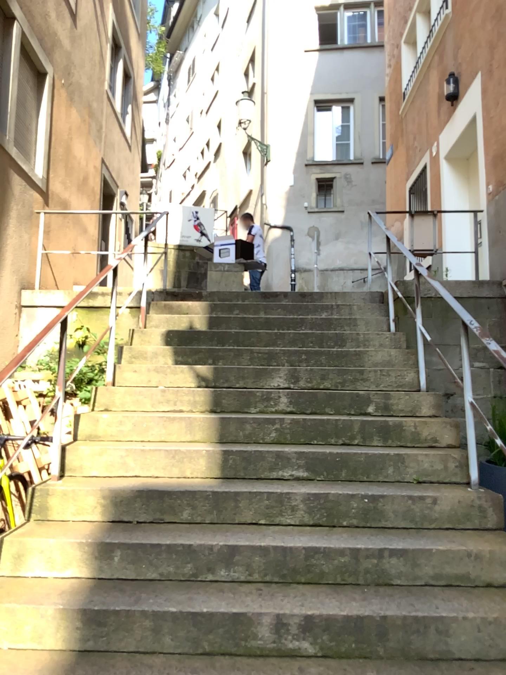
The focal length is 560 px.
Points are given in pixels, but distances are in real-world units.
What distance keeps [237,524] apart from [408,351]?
239cm

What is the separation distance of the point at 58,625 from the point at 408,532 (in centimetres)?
158

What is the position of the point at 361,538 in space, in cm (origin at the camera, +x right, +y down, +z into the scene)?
(50, 95, 262)

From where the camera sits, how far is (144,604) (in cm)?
221

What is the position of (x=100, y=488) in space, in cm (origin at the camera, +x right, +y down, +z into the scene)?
(-81, 80, 293)

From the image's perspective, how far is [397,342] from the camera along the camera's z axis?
4719mm

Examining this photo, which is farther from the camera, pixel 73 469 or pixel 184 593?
pixel 73 469

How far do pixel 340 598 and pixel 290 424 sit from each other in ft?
4.24

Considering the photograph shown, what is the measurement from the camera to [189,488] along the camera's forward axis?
2955mm

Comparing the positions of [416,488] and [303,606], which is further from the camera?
[416,488]

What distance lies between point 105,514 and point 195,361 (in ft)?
5.66

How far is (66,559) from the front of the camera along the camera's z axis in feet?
8.23

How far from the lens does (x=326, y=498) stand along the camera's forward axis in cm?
288

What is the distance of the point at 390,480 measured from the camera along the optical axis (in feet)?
9.89

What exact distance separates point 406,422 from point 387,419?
11 centimetres

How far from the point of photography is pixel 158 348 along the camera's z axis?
4598 millimetres

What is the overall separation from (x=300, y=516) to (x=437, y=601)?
2.44 ft

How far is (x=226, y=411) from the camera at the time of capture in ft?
11.9

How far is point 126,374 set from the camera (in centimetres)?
415

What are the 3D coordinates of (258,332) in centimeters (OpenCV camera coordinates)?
(4, -3, 490)
